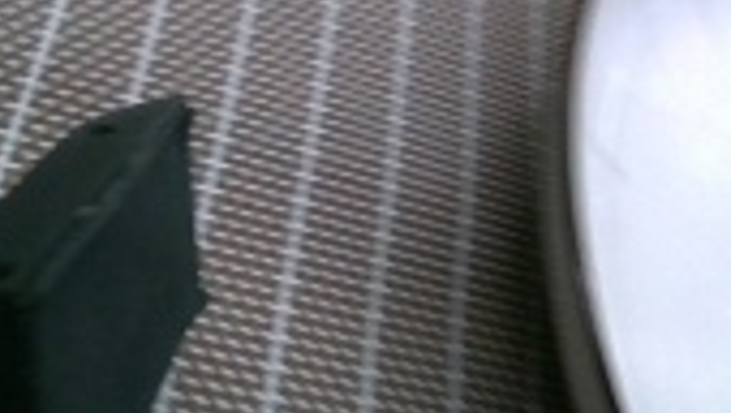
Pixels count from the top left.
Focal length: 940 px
the depth at point (647,350) (millimeters)? Number only.

144

What depth does the camera see point (126,397) at (millimeters)? Number only.

82

Distance from camera: which is greater, point (225,230) or point (105,372)?

point (225,230)

